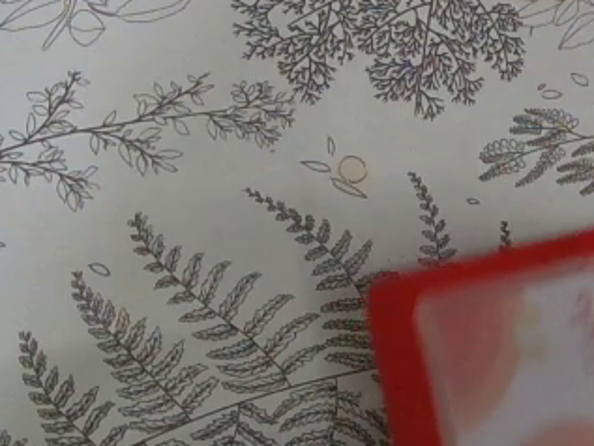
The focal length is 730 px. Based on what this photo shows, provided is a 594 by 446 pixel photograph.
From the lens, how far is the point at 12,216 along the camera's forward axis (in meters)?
0.182

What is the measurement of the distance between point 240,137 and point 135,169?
2.8 cm

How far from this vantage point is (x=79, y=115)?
0.186 metres

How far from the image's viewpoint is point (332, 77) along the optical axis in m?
0.195

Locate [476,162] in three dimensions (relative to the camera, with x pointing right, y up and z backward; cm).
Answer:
(4.9, 1.7, -19.6)

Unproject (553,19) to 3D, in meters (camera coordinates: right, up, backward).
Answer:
(0.075, 0.059, -0.204)

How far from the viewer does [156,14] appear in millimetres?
192

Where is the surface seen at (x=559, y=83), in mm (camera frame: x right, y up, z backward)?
(75, 40, -201)

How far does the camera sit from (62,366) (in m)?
0.179

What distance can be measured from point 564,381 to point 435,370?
0.034 meters

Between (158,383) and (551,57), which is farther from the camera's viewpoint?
(551,57)

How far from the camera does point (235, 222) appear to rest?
0.615ft

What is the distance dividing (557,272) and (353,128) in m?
0.065

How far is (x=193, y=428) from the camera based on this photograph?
0.593ft

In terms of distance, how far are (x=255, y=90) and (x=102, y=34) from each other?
4.3cm

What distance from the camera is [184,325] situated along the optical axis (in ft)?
0.601

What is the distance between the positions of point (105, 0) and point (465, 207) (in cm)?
11.0

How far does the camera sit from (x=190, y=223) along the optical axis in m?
0.186

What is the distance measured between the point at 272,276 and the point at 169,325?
0.028m
